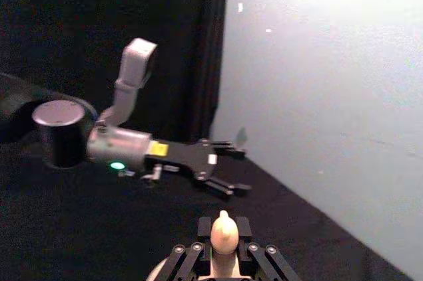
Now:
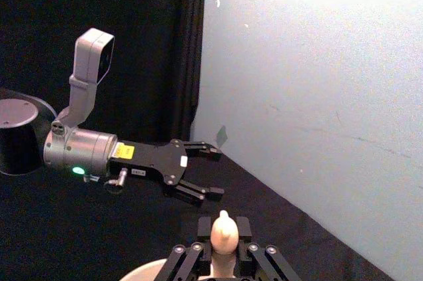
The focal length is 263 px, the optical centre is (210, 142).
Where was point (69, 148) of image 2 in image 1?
[110, 145]
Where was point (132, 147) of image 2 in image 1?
[165, 145]
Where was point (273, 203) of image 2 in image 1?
[291, 202]
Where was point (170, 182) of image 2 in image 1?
[200, 178]
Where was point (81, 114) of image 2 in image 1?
[123, 115]
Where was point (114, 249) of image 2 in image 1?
[145, 238]
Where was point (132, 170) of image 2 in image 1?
[165, 166]
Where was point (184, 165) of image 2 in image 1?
[213, 162]
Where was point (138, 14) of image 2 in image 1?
[163, 19]
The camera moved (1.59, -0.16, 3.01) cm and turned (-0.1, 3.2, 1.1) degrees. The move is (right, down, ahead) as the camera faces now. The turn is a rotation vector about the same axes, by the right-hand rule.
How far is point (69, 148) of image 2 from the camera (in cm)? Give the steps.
Same point in image 1: (110, 145)
Lens distortion: small
With the camera's turn undone = (110, 145) rotated by (0.1, -3.2, -1.1) degrees = (93, 147)
Disparity in x = 93 - 69 = 24 px
Pixels from centre = 93 - 210 = -117 px
Depth = (focal length * move right - pixels from centre * move ahead) / disparity = (263 * 1.59 - (-117) * 3.01) / 24 = (418.17 - (-352.17)) / 24 = 770.34 / 24 = 32.1 cm
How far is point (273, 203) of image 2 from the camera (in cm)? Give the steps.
Same point in image 1: (291, 202)
Lens distortion: small
With the camera's turn undone = (291, 202) rotated by (0.1, -3.2, -1.1) degrees = (276, 199)
Disparity in y = 199 - 203 = -4 px, too small to triangulate
Estimated depth ~ 54.2 cm
